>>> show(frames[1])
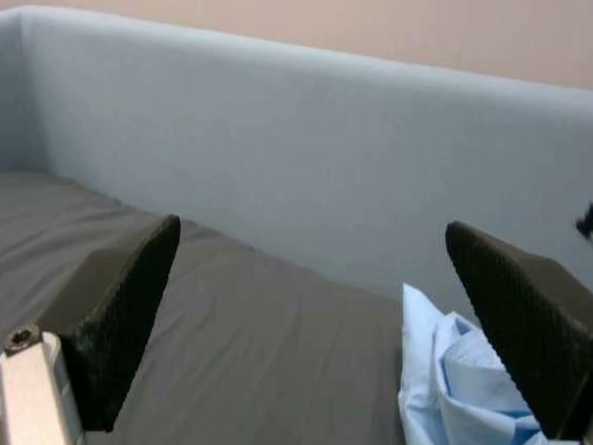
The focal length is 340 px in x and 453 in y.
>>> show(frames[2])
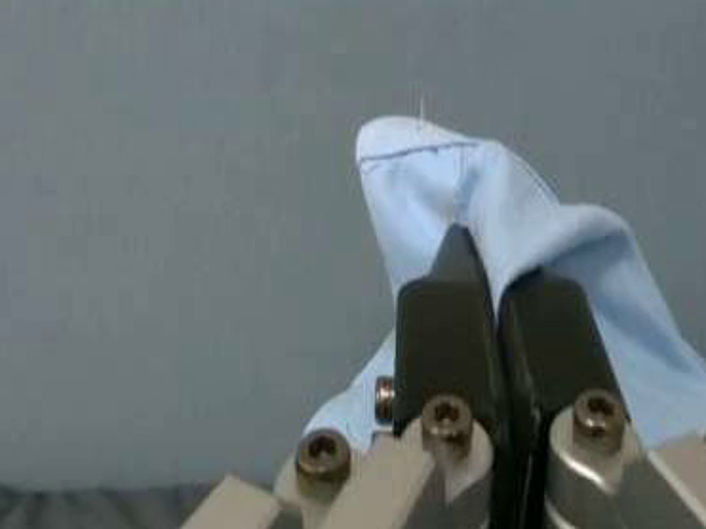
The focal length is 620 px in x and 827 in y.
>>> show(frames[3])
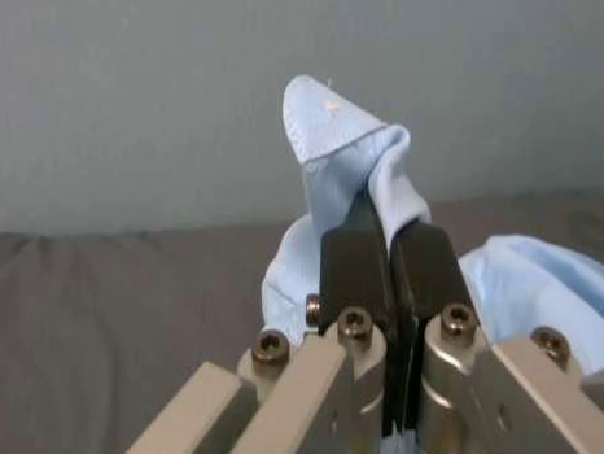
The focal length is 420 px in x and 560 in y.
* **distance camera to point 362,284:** 0.106 m
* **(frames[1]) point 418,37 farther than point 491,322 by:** 0.674 m
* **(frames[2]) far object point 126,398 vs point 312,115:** point 126,398
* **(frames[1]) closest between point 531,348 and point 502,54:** point 531,348
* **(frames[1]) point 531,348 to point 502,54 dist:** 0.812 m
